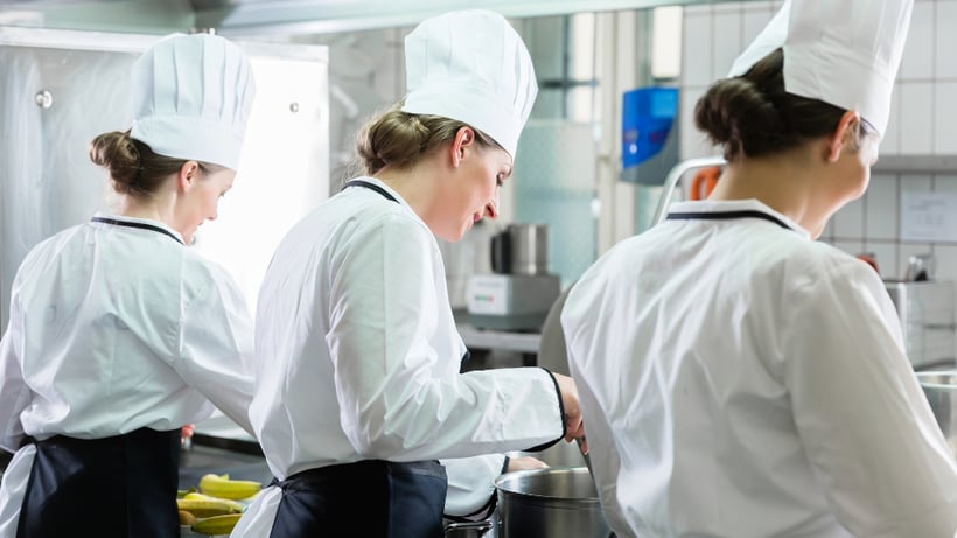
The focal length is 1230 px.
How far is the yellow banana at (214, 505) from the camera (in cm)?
223.8
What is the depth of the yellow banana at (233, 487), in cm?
234.8
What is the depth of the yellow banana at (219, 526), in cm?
211.3
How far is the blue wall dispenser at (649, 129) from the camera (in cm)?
490.2
